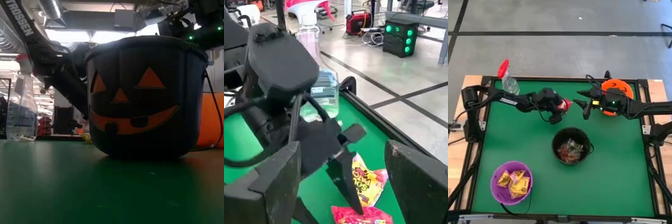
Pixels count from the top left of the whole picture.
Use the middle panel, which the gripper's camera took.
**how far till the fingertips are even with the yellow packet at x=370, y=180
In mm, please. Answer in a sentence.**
The axial distance from the jaws to the yellow packet at x=370, y=180 is 182 mm.

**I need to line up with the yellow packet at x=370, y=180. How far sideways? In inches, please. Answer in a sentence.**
Compared with the fingertips, the yellow packet at x=370, y=180 sits off to the side by 2.6 in right.

